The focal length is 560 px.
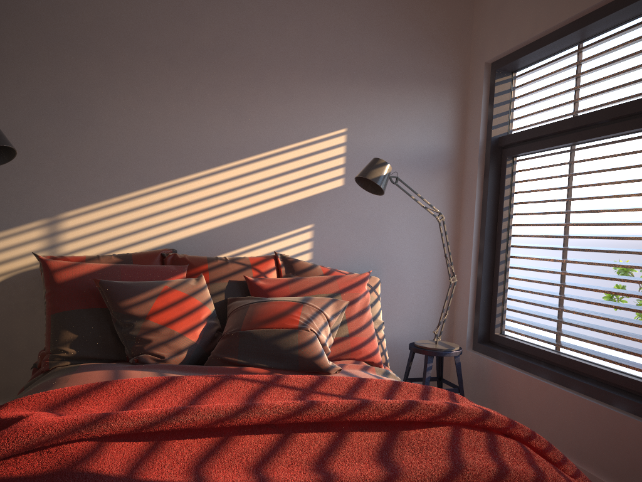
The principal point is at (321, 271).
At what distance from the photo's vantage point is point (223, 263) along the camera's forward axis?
3.24m

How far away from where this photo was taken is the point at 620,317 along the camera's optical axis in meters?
2.75

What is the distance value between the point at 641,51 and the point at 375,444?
2319 mm

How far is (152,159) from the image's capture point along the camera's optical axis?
133 inches

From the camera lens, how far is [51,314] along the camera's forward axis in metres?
2.67

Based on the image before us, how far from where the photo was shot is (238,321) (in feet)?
8.88

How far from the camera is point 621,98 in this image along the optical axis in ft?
9.14

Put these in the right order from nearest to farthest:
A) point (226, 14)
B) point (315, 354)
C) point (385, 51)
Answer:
point (315, 354) < point (226, 14) < point (385, 51)

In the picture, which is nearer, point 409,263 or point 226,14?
point 226,14

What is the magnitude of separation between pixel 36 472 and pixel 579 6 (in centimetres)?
312

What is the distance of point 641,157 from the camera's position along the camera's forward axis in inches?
105

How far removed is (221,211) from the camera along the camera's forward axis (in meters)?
3.51

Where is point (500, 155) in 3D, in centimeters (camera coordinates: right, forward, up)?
(120, 372, 77)

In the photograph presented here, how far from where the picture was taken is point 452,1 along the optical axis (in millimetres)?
3808

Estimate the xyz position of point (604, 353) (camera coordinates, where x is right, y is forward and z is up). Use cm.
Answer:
(145, 285, -42)

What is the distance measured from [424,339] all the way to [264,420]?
2.51 metres

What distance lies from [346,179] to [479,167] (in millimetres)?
909

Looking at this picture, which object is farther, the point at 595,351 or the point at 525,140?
the point at 525,140

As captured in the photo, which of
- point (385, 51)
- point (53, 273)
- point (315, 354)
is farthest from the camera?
point (385, 51)

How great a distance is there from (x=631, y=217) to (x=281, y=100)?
2.13 m

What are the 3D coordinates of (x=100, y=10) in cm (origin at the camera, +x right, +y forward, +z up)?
(-128, 324, 152)

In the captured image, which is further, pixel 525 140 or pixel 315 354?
pixel 525 140

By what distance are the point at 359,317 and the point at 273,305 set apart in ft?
1.73
